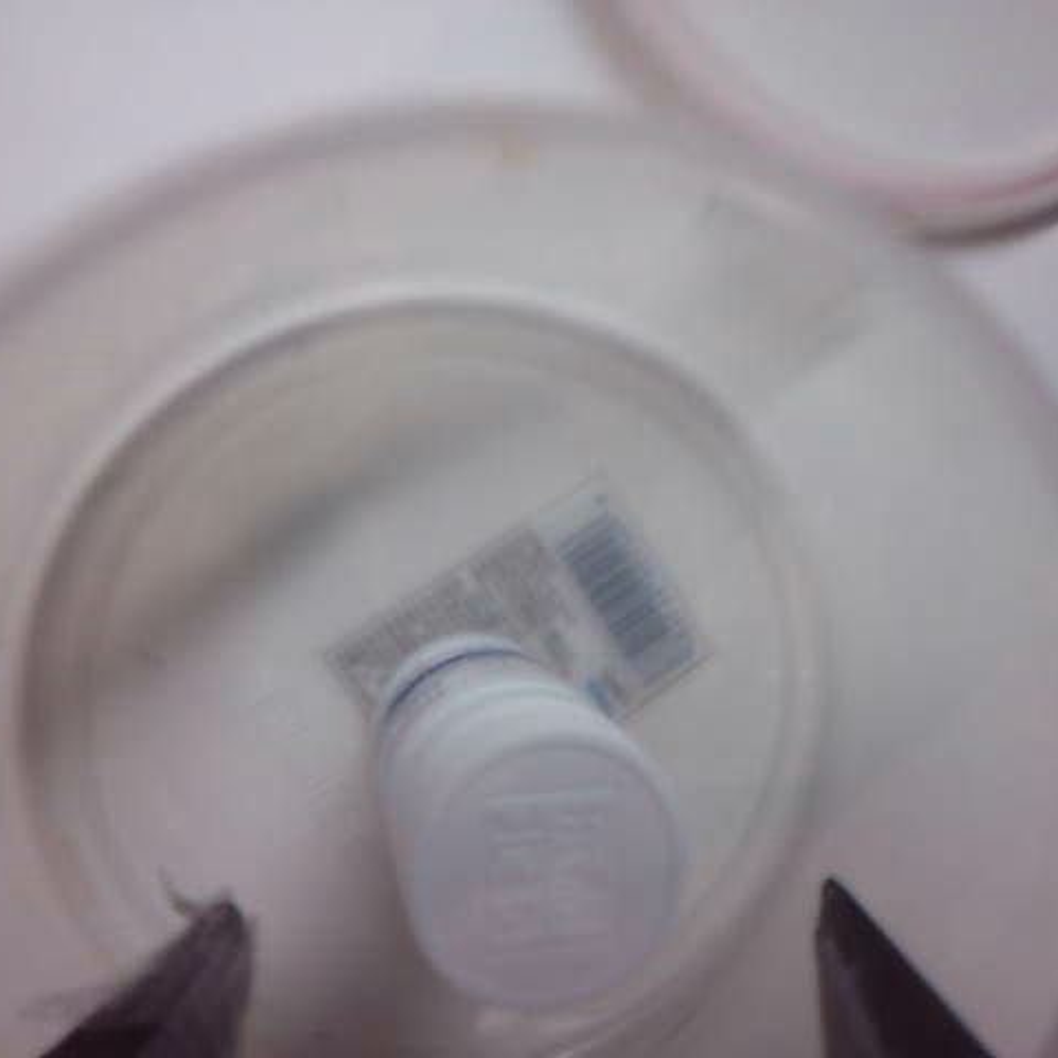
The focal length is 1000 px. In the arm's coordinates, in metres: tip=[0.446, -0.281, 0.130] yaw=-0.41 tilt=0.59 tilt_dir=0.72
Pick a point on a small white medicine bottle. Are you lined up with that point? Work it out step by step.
Small white medicine bottle: pixel (532, 847)
Spot straight below the gripper: (506, 886)
Error right in the picture ≈ 0.002 m
Error up in the picture ≈ 0.004 m
Picture right, in the arm's axes = (cos(yaw), sin(yaw)) = (cos(-0.41), sin(-0.41)) = (0.917, -0.399)
Picture up, in the arm's axes = (-sin(yaw), cos(yaw)) = (0.399, 0.917)
Move = error right × picture right + error up × picture up = 0.002 × (0.917, -0.399) + 0.004 × (0.399, 0.917) = (0.003, 0.003) m
Target = tip + move = (0.446, -0.281) + (0.003, 0.003) = (0.449, -0.278) m
Length of the move = √(0.003² + 0.003²) = 0.004 m
Lined up (within 0.02 m)? 0.004 < 0.02, so yes
